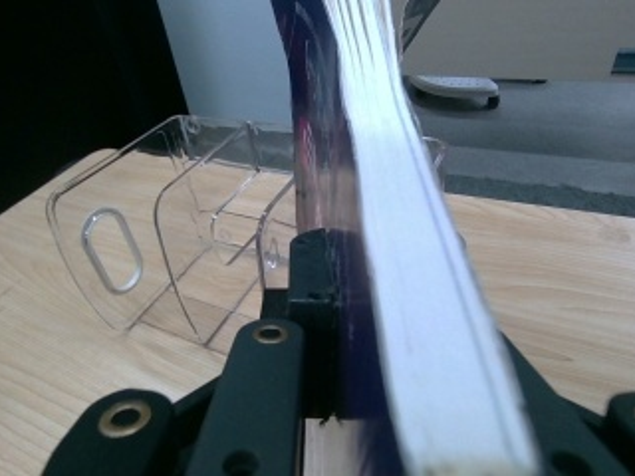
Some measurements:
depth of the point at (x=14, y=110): 1429 mm
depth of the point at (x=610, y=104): 1748 mm
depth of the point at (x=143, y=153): 355 mm
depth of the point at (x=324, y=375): 82 mm
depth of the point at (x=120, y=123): 1746 mm
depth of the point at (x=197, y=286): 411 mm
